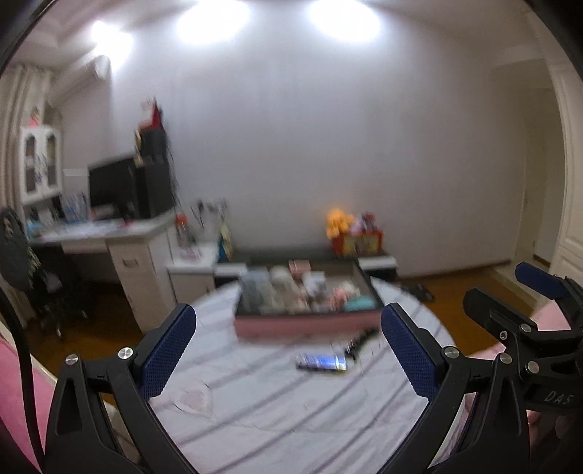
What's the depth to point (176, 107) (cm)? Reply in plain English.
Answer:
Point (176, 107) sits 124.5 cm from the camera.
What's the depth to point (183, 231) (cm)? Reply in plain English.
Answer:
Point (183, 231) sits 140.2 cm from the camera.
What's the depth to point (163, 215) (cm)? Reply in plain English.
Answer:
Point (163, 215) sits 126.6 cm from the camera.
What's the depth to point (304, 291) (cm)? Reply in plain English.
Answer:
Point (304, 291) sits 45.1 cm from the camera.
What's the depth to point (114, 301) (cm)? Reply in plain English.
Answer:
Point (114, 301) sits 149.2 cm from the camera.
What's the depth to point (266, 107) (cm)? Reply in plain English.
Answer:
Point (266, 107) sits 130.2 cm from the camera.
